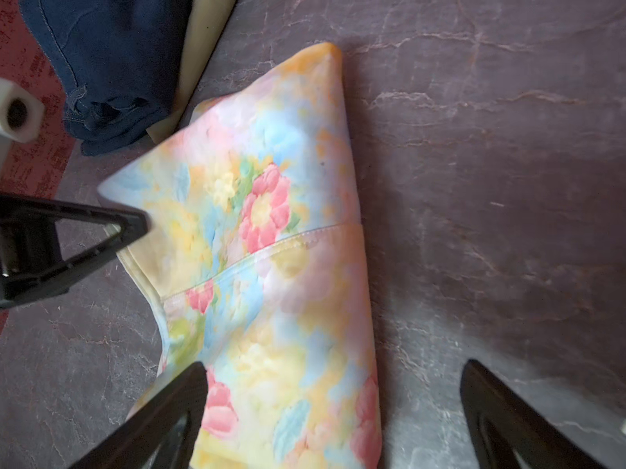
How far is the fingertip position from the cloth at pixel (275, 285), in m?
0.053m
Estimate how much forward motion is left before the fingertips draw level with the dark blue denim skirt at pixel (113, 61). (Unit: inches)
9.1in
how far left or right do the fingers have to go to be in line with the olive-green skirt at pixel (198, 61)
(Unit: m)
left by 0.142m
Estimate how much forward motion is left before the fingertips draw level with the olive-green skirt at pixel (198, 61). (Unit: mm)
261mm
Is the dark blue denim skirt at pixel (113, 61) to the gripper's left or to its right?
left
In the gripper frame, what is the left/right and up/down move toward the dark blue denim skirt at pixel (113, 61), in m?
left by 0.212m; up by 0.110m
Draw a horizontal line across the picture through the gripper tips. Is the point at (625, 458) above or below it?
below
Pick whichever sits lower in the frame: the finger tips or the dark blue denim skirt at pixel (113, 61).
the finger tips
